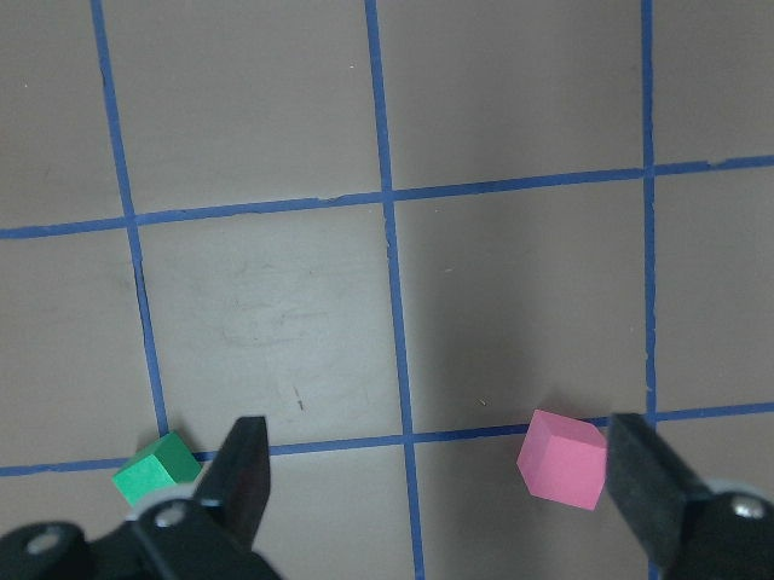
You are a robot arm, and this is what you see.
[request] If this photo were mirrored horizontally, on which side of the gripper would the green cube seen at <165, 464> appear, right or left?
[reply] right
[request] Someone named the side of the green cube seen at <165, 464> that the pink cube seen at <562, 456> is on and got it right. Which side did they name, right or left?
[reply] right
